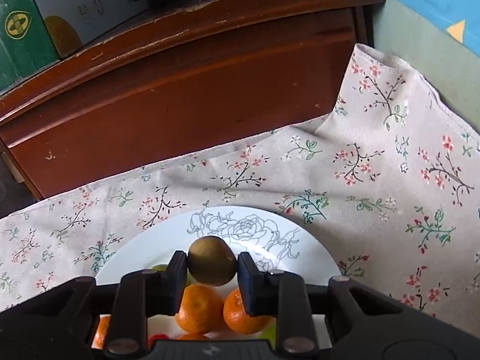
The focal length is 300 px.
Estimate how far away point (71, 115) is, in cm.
29.2
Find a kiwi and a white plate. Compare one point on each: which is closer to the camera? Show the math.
Kiwi: pixel (210, 258), depth ~ 13.5 cm
White plate: pixel (277, 243), depth ~ 21.6 cm
Comparison: 13.5 < 21.6
Closer to the camera: kiwi
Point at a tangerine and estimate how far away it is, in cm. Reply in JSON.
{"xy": [202, 304], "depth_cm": 17.6}
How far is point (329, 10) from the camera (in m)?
0.224
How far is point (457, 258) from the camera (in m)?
0.154
